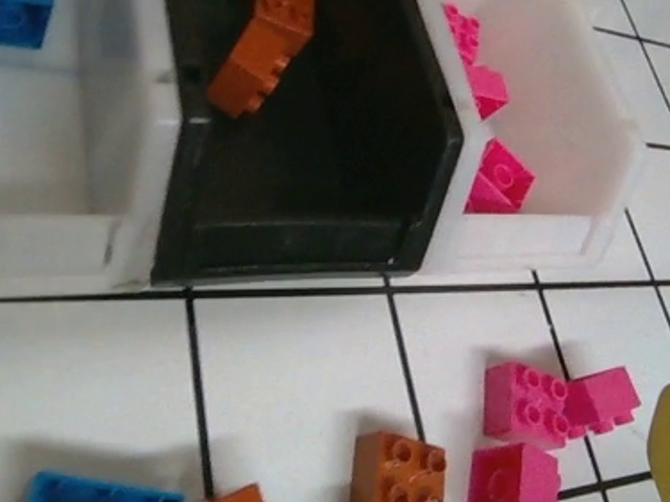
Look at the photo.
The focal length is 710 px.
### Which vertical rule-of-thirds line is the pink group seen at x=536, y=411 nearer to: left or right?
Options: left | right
right

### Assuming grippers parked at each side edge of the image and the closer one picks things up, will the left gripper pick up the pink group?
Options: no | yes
no

